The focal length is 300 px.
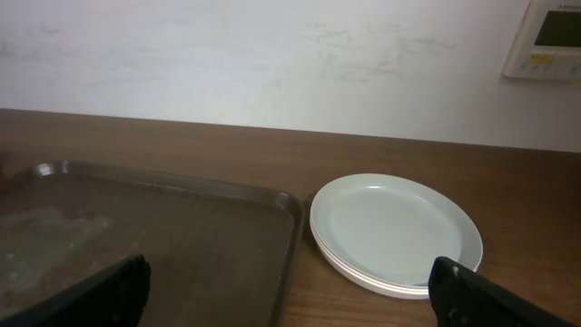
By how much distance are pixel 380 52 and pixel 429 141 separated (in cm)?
21.3

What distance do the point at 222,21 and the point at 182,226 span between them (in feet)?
1.25

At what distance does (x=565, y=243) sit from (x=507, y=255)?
8.8cm

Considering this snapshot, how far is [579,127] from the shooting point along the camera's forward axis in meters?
0.57

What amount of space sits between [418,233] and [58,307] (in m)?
0.36

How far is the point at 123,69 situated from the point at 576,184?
0.85 meters

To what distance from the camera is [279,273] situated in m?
0.30

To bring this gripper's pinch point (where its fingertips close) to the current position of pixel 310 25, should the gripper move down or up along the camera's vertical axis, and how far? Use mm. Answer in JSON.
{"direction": "up", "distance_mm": 279}

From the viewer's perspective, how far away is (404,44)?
0.53m

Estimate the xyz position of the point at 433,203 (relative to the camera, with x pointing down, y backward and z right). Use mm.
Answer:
(54, -389, 193)

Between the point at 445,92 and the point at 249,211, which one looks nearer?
the point at 249,211

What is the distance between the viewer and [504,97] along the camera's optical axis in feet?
1.83

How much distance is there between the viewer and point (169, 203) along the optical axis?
0.39 meters

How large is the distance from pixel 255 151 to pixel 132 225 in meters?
0.24

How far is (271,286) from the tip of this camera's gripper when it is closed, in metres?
0.21

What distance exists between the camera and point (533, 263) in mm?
324

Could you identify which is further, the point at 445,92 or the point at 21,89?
the point at 21,89

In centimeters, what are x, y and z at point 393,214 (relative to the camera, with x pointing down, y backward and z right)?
(6.8, -38.2, 13.7)

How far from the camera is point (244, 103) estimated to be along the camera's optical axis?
0.61 metres

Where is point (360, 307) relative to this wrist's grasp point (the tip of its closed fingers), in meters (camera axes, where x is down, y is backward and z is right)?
(0.098, -0.174, 0.067)

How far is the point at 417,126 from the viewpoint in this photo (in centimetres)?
60.0

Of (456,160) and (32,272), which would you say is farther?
(456,160)

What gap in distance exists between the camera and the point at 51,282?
27.7cm

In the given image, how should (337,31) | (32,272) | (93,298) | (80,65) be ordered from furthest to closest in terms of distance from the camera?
(80,65) → (337,31) → (32,272) → (93,298)

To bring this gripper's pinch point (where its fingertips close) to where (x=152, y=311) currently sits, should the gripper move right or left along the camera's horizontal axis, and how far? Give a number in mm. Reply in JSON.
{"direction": "left", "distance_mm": 119}

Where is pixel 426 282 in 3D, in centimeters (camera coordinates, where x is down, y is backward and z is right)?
(12.1, -29.3, 13.9)

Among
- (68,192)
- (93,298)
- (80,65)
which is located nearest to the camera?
(93,298)
